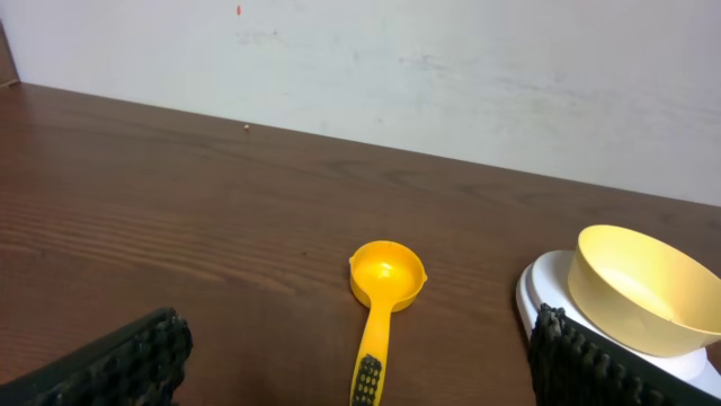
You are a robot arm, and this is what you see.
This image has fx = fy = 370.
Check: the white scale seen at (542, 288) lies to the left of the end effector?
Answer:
No.
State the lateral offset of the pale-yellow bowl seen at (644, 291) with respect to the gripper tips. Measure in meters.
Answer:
Something like 0.254 meters right.
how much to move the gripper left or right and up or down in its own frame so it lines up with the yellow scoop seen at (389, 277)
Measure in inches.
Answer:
Shift 1.0 inches right and 5.5 inches down.
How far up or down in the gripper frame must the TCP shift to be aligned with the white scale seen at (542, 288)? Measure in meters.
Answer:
Move 0.133 meters down.
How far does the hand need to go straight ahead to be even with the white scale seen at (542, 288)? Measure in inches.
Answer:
7.2 inches.
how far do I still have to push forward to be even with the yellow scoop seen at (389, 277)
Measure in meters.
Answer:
0.205 meters.
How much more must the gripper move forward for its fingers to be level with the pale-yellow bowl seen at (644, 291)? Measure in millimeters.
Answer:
Around 188 millimeters to go.
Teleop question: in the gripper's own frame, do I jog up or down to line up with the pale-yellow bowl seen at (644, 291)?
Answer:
Go down.
